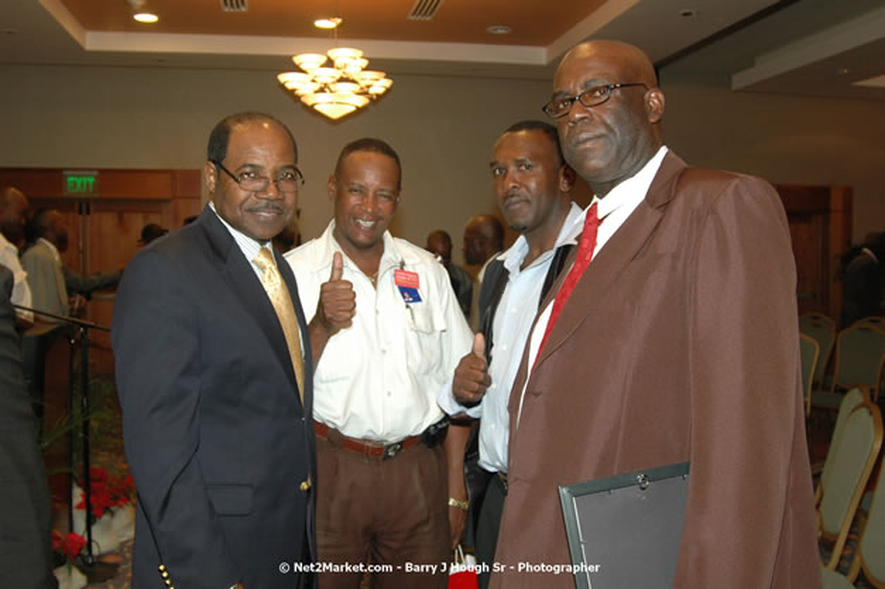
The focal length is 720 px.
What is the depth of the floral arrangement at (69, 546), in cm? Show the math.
Edges: (51, 544), (86, 544)
Physical size ≈ 17.6 cm
Apparent size = 86 - 51 = 35 px
Depth = focal length · physical size / apparent size = 720 · 17.6 / 35 = 362.1 cm
